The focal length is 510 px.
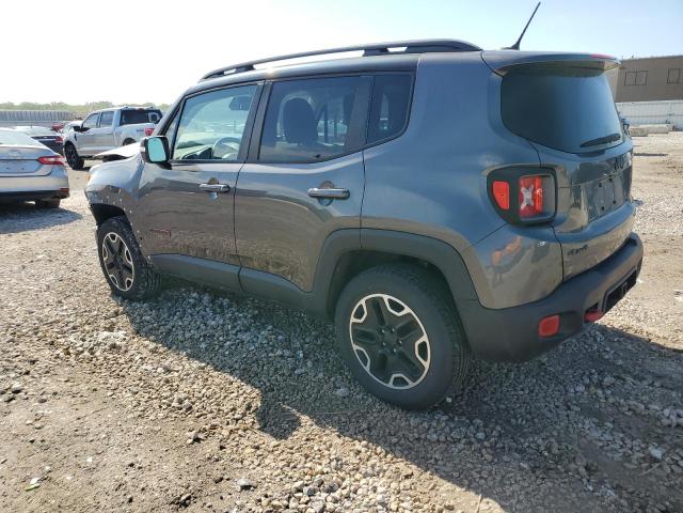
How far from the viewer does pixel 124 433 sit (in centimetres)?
280

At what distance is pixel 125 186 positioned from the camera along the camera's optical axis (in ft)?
14.2

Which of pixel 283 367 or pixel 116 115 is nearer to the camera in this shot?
pixel 283 367

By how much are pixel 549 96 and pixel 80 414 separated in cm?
311

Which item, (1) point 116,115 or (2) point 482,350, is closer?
(2) point 482,350

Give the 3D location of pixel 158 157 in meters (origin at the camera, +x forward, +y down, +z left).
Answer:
(3.85, -0.74, 1.38)

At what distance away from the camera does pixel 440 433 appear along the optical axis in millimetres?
2727

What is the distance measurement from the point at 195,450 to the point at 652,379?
2747 mm

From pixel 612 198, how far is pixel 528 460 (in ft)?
4.89

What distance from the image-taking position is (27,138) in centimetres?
961

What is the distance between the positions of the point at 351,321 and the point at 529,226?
1.16 meters

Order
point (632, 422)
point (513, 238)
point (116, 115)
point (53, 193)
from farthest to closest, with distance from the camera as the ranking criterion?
point (116, 115)
point (53, 193)
point (632, 422)
point (513, 238)

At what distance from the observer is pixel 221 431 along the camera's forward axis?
281 cm

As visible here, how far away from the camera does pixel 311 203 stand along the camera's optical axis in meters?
2.97

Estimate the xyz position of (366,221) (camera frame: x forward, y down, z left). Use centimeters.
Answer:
(272, -18, -13)

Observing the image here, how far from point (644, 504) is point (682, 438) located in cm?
64

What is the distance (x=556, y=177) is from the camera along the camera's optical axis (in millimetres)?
2395

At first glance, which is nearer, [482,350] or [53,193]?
[482,350]

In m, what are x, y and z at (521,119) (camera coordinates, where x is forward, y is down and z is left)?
(2.43, -0.65, -0.86)

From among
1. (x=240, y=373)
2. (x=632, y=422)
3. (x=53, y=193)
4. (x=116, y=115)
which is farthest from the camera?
(x=116, y=115)

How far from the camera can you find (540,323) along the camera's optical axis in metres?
2.39

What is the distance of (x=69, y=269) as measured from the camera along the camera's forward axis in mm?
5766

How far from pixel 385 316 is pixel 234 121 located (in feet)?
5.82
